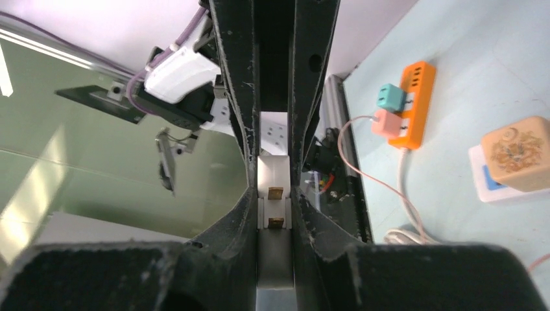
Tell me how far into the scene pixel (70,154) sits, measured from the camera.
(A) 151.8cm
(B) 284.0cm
(A)
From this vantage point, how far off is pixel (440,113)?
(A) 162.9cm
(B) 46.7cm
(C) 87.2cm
(B)
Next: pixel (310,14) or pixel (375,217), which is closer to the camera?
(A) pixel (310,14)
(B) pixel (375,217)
(A)
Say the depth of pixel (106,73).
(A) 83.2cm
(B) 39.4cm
(A)
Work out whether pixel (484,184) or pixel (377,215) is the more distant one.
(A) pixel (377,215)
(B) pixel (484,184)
(A)
